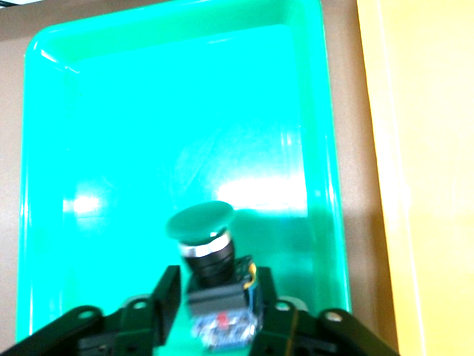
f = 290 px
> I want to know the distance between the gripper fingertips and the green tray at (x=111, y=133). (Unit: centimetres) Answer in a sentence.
It measures 16.7 cm.
